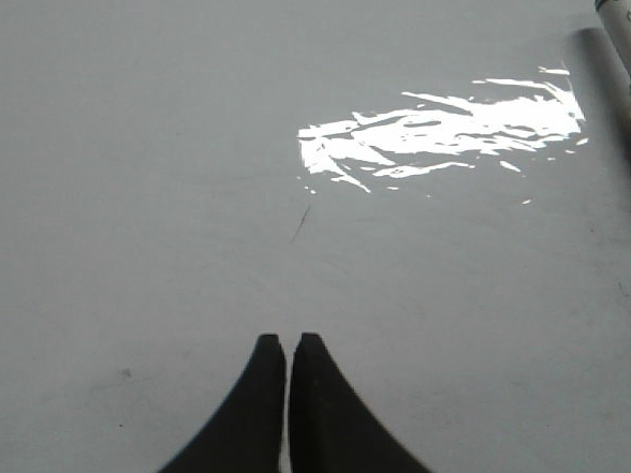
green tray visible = No
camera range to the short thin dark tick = 21 centimetres
